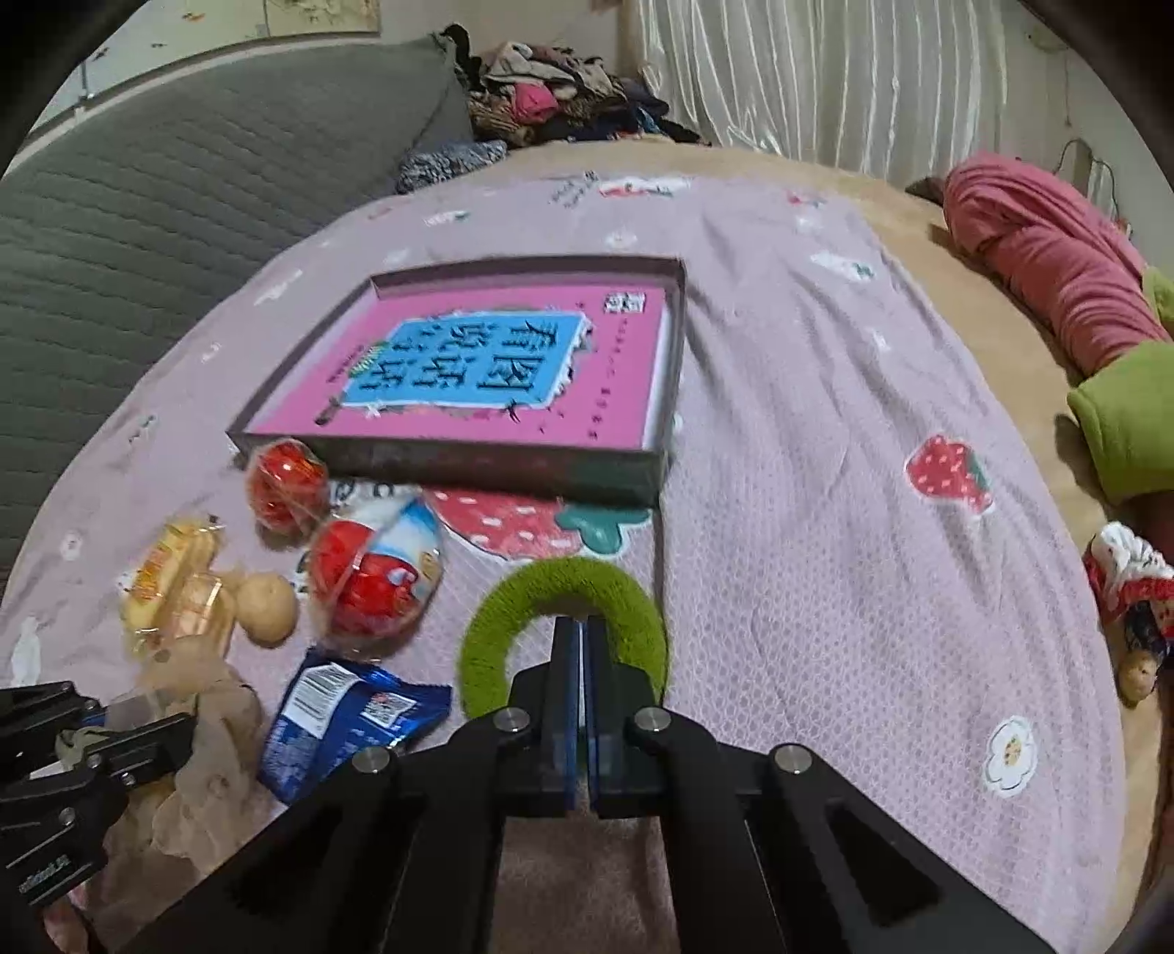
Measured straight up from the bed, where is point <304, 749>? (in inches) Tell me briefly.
Point <304, 749> is 0.9 inches above the bed.
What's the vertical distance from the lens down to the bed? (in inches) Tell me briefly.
The camera is 6.2 inches above the bed.
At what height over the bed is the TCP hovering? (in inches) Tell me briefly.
The tool tip's height over the bed is 1.4 inches.
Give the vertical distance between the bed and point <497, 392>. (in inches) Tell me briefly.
Point <497, 392> is 0.0 inches above the bed.
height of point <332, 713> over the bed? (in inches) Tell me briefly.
Relative to the bed, the height of point <332, 713> is 0.9 inches.
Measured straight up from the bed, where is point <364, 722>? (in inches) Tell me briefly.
Point <364, 722> is 0.9 inches above the bed.
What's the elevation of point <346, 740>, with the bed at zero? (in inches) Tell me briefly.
Point <346, 740> is 0.9 inches above the bed.
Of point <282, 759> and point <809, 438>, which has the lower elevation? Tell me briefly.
Of point <282, 759> and point <809, 438>, point <809, 438> is lower.
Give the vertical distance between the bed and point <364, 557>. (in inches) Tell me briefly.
Relative to the bed, the height of point <364, 557> is 1.7 inches.
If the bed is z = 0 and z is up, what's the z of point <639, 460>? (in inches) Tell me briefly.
Measured up from the bed, point <639, 460> is at 0.7 inches.
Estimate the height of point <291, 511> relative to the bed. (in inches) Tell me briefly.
Point <291, 511> is 0.8 inches above the bed.
